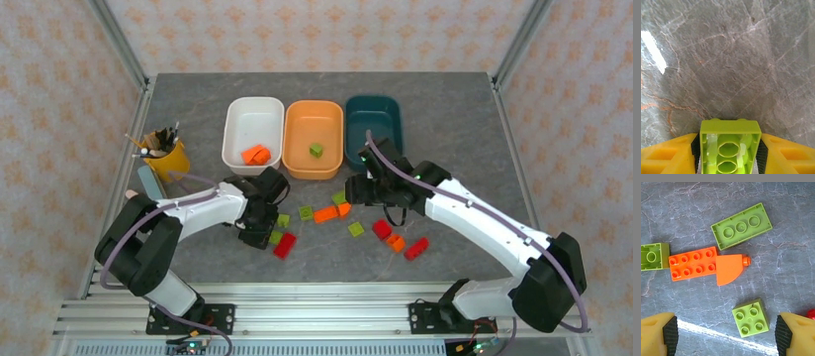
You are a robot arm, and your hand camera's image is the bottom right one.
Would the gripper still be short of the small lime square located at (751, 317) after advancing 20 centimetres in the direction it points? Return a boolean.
False
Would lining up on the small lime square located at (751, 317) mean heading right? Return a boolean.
True
